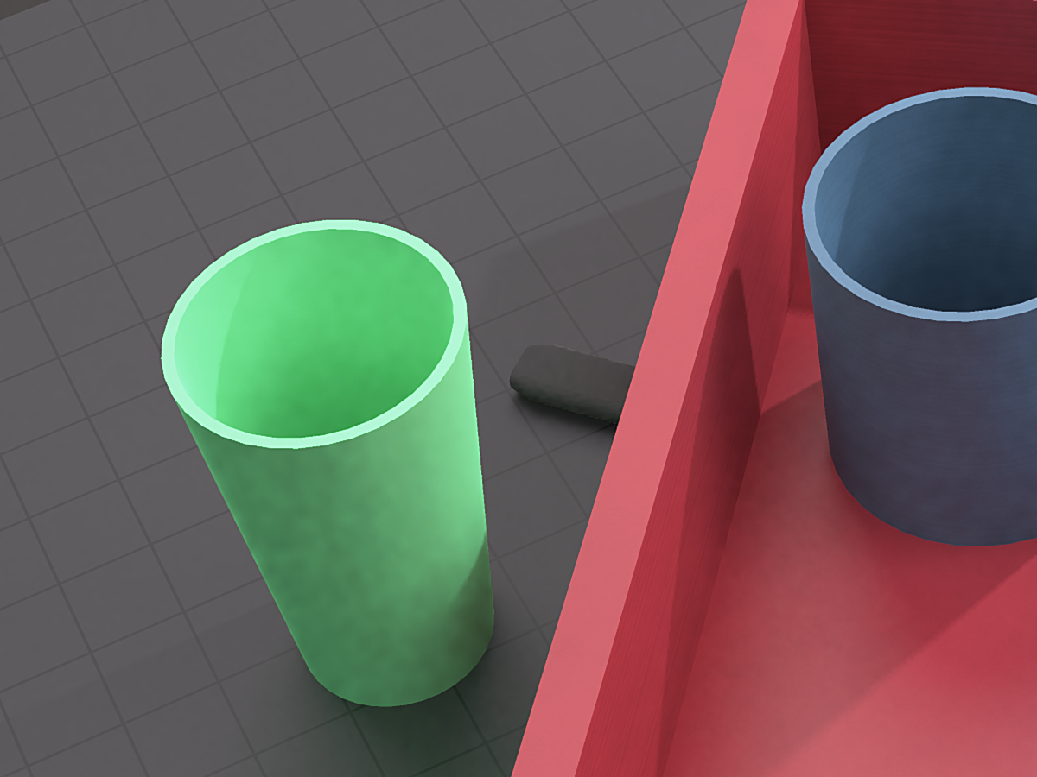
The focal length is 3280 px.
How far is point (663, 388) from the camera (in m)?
0.785
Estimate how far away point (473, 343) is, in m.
0.908
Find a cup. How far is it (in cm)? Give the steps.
Pixel: (365, 494)
Edges: (235, 521), (475, 402)
Span in the image = sqrt((475 - 235)^2 + (521 - 402)^2) = 268 px
Real span: about 6.5 cm
Distance from the camera = focal length * real span / span in the image = 3280 * 6.5 / 268 = 79.6 cm
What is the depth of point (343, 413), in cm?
82.3
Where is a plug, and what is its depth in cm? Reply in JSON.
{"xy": [573, 381], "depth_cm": 88.2}
